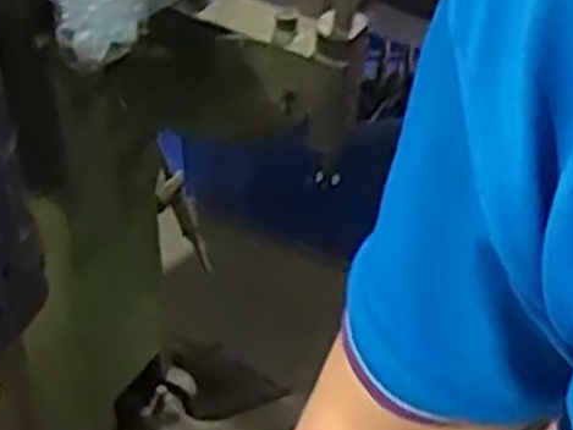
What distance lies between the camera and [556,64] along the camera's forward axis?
235 millimetres

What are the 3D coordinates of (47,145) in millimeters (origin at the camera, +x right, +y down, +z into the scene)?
(-250, -72, 1001)

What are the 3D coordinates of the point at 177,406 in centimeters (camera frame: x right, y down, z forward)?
(-16.1, 28.3, 140.9)

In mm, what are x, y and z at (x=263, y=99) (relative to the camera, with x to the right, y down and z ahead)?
(-21, -101, 861)

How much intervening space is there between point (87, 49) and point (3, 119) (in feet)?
0.35

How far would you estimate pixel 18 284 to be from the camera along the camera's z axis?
83.3 cm

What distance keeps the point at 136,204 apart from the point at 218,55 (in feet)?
1.45

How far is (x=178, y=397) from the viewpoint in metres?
1.43

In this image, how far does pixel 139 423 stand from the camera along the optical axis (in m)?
1.37

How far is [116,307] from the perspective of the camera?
1288 millimetres

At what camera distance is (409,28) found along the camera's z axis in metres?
1.74

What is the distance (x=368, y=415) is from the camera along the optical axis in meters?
0.42

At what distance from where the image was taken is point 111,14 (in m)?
0.80

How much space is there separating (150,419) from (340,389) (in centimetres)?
100.5

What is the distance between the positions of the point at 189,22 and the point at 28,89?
21.5cm

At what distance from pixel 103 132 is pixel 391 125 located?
2.597 ft

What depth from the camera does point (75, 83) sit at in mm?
890
